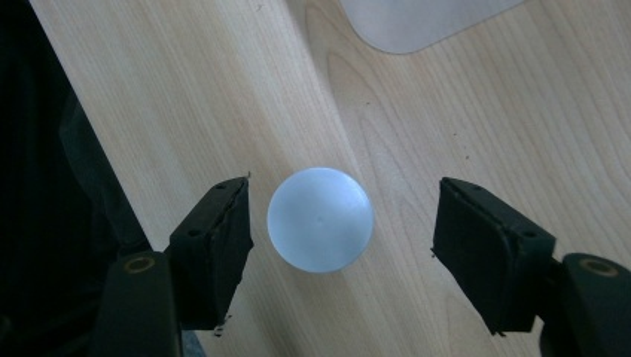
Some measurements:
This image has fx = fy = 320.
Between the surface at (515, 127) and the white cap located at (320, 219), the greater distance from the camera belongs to the surface at (515, 127).
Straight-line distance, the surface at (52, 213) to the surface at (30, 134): 5.8 centimeters.
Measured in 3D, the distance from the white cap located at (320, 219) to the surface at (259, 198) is 6.0 centimeters.
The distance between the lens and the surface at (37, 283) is 24.1 centimeters.
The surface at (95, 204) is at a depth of 25.1 centimeters.
